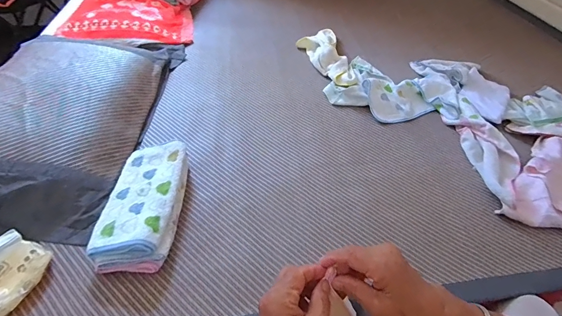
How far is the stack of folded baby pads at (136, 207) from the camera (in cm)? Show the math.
Endpoints: (171, 141), (120, 271)
Real size ≈ 27.9 cm
Size in pixels = √((171 − 120)² + (271 − 141)²) = 140 px
Focal length ≈ 330 px
Depth = focal length × real size ÷ size in pixels = 330 × 27.9 ÷ 140 = 65.8 cm
